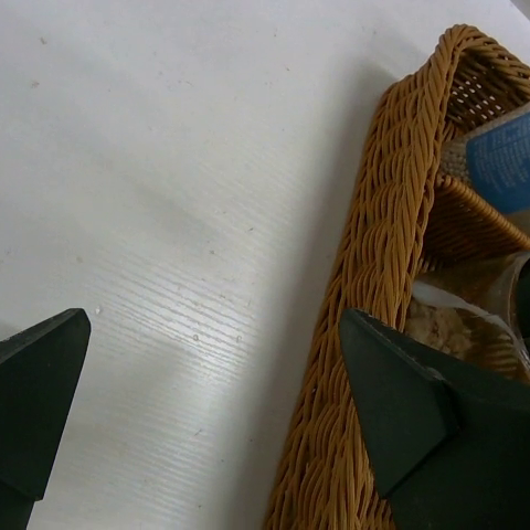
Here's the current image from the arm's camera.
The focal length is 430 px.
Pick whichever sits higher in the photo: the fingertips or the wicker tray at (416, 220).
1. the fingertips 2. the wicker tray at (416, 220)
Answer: 2
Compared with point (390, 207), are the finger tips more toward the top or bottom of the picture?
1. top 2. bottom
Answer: 2
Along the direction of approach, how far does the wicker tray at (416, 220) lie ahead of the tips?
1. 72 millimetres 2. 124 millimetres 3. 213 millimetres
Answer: 1
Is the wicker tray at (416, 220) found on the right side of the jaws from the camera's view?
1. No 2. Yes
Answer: 2
